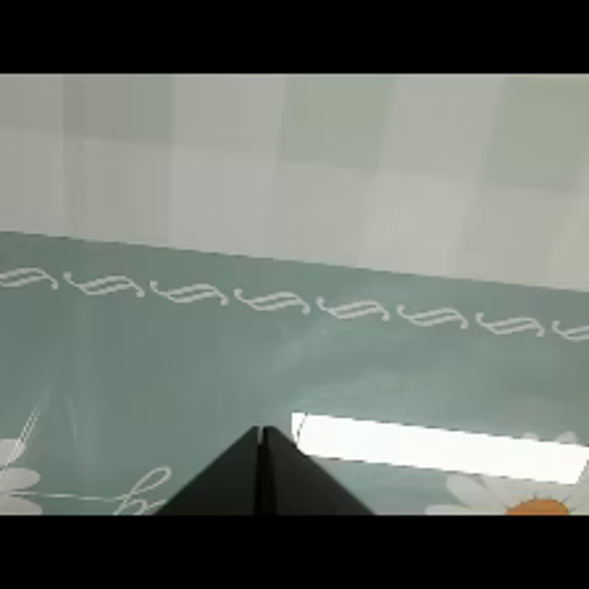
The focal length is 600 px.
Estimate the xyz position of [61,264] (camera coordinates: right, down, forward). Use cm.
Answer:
(-8.4, -2.7, 26.2)

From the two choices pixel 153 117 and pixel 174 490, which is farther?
pixel 174 490

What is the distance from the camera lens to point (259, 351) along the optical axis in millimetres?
288

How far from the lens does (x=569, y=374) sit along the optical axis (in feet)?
1.004

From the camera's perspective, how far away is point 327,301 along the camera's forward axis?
0.919ft

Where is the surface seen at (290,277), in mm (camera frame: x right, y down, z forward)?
(16, -23, 273)

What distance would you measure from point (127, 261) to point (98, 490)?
0.428 feet

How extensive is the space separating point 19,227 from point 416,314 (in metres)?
0.182

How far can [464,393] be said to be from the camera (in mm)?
307

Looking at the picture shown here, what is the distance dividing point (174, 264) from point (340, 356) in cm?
9.2

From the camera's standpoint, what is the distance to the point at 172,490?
32.4cm

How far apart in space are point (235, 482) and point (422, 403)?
0.602 ft

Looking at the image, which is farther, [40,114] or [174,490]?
[174,490]

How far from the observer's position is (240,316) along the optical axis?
10.99 inches

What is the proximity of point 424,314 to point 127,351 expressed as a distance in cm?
14.2

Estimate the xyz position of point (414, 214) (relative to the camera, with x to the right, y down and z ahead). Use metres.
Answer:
(0.069, -0.049, 0.263)

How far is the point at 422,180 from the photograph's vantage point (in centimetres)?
25.6

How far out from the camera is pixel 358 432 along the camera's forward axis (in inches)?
12.39

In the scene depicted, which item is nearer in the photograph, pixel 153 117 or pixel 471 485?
pixel 153 117

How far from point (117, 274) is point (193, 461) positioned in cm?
11.0

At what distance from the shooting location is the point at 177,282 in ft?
0.885
